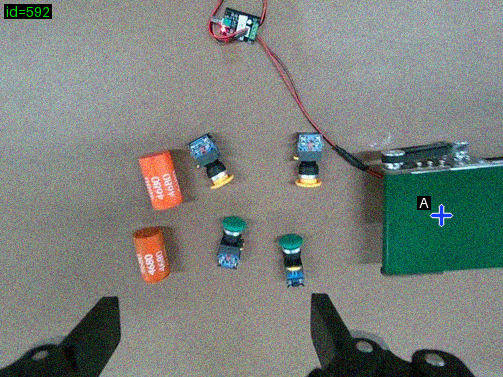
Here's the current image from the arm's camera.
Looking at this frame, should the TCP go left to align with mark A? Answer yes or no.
no
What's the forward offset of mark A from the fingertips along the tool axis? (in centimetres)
26.8 centimeters
